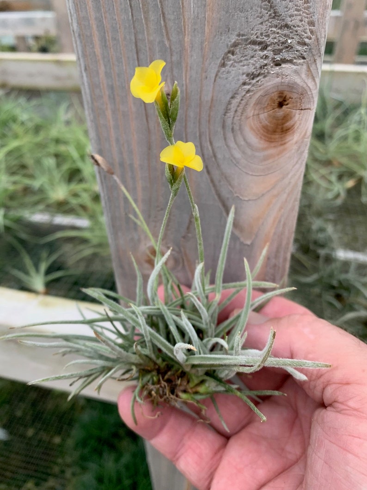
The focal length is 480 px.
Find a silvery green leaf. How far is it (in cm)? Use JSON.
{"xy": [223, 254], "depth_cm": 20.6}
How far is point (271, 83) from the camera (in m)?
0.18
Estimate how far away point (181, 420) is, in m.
0.24
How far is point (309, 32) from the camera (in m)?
0.17
